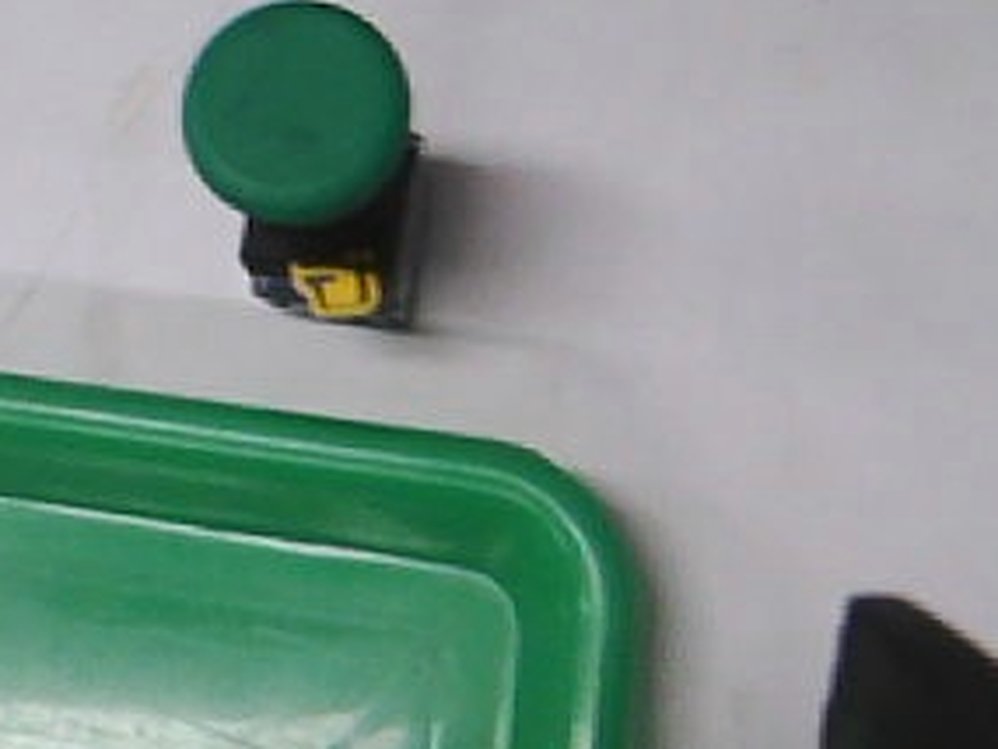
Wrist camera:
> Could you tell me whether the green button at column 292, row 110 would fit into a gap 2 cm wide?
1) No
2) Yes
1) No
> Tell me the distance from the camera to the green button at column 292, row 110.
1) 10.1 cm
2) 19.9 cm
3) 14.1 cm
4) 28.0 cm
4) 28.0 cm
